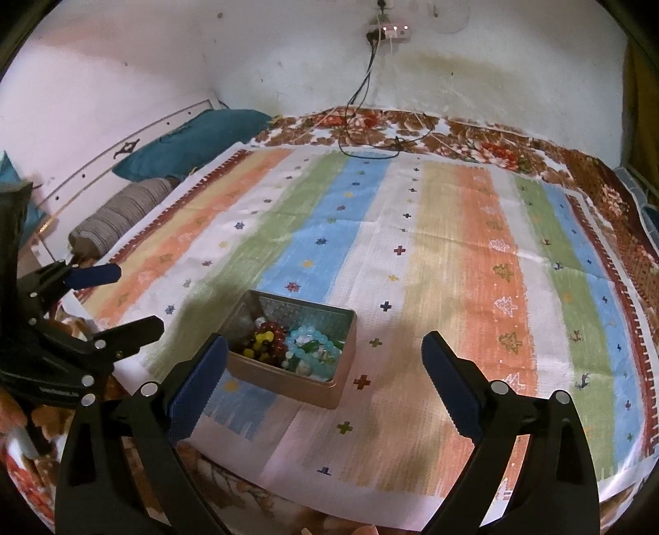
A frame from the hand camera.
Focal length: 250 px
(1) How far is the spot at x=121, y=250 from me, looking through this camera? Spell it out.
Solution: fifty-one centimetres
(2) Please determine how far apart the spot at x=121, y=250 and the spot at x=225, y=153 are. Spell it out.
Solution: fifty-six centimetres
(3) i need the depth for the spot at x=246, y=441
Spell it out.
Solution: twenty-one centimetres
(4) The spot at x=267, y=438: more than 10 centimetres from the lens or not? Return a boolean.
Solution: true
(5) Give me the difference in range between the spot at x=225, y=153 and the spot at x=203, y=199, the first being farther. Spell it out.
Solution: twenty-two centimetres
